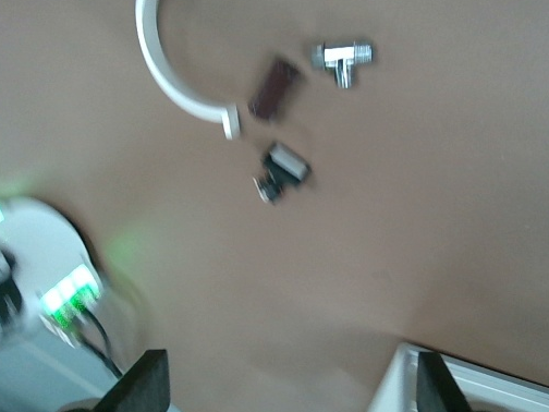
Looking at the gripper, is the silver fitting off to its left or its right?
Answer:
Hmm, right.
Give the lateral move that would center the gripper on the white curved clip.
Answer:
From here, 128 mm left.
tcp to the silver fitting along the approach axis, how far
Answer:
245 mm along the approach axis.
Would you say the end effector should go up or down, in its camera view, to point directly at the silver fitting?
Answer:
Up.
